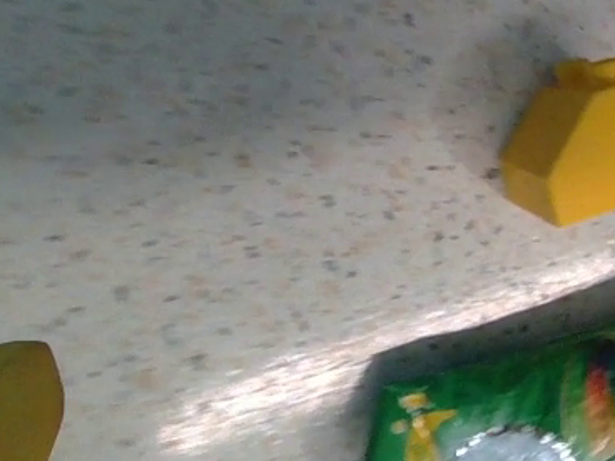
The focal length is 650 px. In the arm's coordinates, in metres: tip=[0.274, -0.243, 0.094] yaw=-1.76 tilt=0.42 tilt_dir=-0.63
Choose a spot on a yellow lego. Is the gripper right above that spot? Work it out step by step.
Yellow lego: pixel (584, 154)
Going straight down, the gripper lands at: (311, 240)
Error right in the image ≈ 0.061 m
Error up in the image ≈ 0.026 m
Image right, in the arm's axes = (cos(yaw), sin(yaw)) = (cos(-1.76), sin(-1.76)) = (-0.188, -0.982)
Image up, in the arm's axes = (-sin(yaw), cos(yaw)) = (0.982, -0.188)
Move = error right * image right + error up * image up = 0.061 * (-0.188, -0.982) + 0.026 * (0.982, -0.188) = (0.014, -0.065) m
Target = tip + move = (0.274, -0.243) + (0.014, -0.065) = (0.288, -0.308) m
Distance to move = sqrt(0.014^2 + (-0.065)^2) = 0.066 m
Lined up (within 0.02 m)? 0.066 >= 0.02, so no
